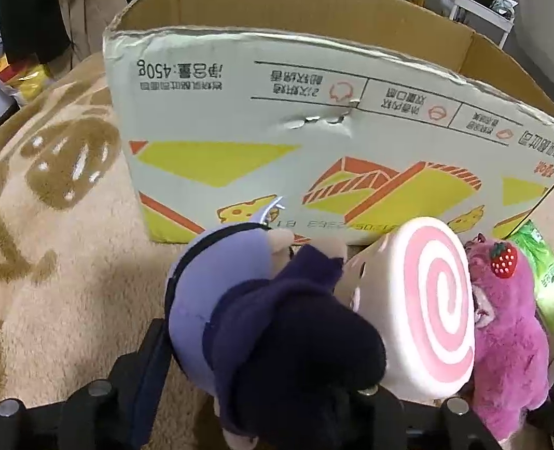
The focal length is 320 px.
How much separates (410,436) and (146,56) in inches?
4.98

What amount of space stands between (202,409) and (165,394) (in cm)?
1.8

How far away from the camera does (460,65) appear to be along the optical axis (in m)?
0.221

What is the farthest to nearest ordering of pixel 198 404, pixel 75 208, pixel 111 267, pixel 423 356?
pixel 75 208, pixel 111 267, pixel 198 404, pixel 423 356

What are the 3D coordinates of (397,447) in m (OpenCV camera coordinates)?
(0.029, 0.048, 0.055)

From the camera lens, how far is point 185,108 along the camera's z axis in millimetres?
95

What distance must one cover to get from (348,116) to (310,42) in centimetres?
3.2

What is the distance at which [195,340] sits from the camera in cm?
9.1

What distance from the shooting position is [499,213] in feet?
0.534

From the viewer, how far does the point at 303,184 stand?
5.21 inches

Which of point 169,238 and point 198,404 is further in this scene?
point 169,238

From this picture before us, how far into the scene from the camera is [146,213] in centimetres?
14.0

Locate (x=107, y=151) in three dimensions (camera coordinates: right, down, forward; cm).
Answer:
(-12.6, -5.8, 21.4)

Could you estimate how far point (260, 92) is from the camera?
3.68 inches

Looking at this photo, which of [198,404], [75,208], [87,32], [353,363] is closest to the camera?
[353,363]

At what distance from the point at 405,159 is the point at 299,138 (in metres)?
0.047

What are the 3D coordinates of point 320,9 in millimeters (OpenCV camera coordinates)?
(36, -152, 188)

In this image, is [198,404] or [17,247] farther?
[17,247]

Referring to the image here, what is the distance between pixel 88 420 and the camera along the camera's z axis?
54 millimetres

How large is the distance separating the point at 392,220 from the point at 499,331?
0.084 meters

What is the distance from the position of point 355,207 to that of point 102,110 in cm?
23.1

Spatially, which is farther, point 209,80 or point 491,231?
point 491,231

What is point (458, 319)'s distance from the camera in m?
0.113
